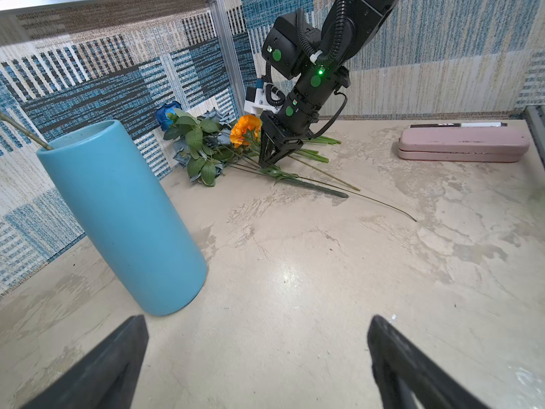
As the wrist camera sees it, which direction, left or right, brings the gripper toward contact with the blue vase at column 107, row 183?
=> left
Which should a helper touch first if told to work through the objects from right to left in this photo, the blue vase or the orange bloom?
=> the orange bloom
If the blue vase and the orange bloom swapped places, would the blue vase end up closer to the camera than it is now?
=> no
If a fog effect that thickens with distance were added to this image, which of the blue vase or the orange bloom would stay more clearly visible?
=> the blue vase
